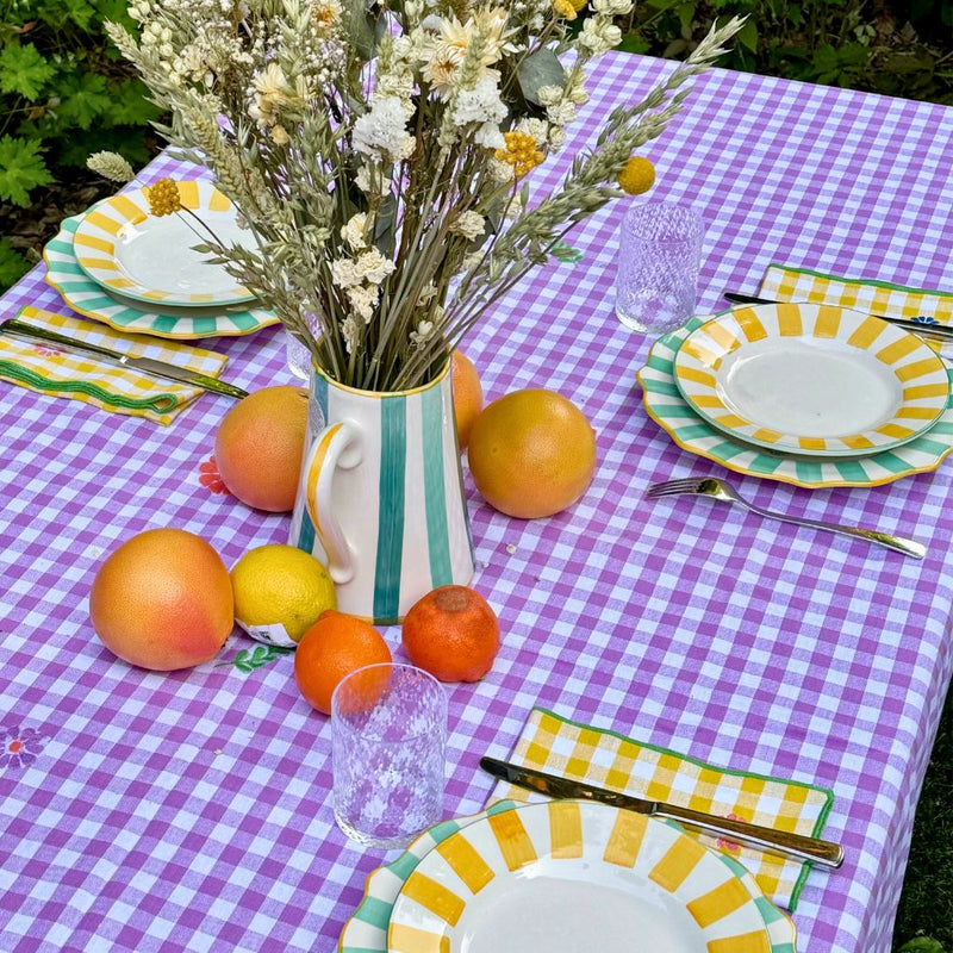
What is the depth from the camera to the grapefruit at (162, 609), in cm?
120.0
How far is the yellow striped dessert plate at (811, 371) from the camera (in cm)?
156.3
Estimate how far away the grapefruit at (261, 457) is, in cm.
137.3
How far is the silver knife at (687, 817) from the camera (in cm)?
110.4
